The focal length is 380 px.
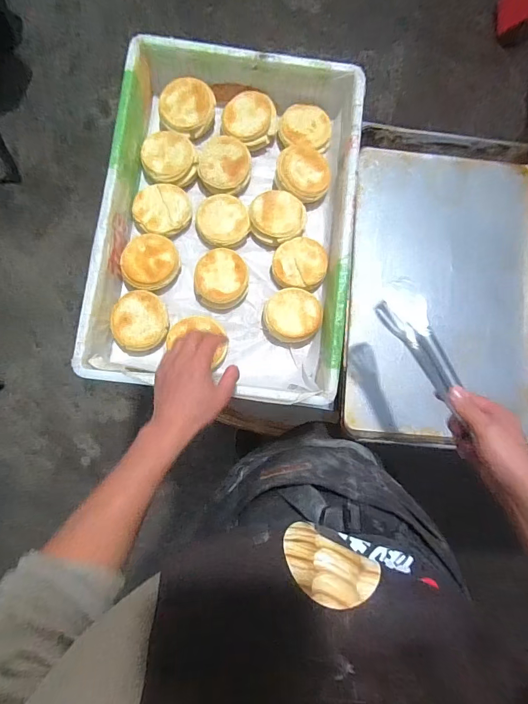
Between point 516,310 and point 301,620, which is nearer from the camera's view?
point 301,620

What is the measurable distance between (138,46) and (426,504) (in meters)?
0.98

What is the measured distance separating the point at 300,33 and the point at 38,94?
121.0 cm

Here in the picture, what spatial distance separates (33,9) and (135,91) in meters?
1.60

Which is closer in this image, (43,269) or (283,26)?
(43,269)

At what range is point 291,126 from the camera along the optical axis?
28.92 inches

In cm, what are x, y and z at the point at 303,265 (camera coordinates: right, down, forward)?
(7.1, -15.8, 69.4)

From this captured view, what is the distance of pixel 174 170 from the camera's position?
699mm

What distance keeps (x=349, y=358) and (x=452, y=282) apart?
0.26 metres

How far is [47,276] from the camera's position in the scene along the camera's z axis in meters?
1.54

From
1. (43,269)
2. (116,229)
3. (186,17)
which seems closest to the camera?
(116,229)

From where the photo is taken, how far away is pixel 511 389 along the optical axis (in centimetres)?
74.3

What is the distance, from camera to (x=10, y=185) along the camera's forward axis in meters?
1.56

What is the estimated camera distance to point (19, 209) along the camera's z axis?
155.7cm

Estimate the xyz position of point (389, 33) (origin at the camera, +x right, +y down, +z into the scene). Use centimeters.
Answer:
(58.8, -149.5, 179.7)

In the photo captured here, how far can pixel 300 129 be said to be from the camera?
2.409 feet

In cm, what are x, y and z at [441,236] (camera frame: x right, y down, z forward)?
(35.5, -23.0, 76.4)

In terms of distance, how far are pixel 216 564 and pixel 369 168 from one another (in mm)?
759

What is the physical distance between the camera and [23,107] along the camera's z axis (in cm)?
156.6

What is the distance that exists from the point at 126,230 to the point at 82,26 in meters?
1.58

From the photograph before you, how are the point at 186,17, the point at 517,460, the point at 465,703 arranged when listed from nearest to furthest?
the point at 465,703 → the point at 517,460 → the point at 186,17

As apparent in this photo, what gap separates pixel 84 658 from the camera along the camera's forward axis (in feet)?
0.76

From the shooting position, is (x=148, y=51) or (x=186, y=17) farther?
(x=186, y=17)
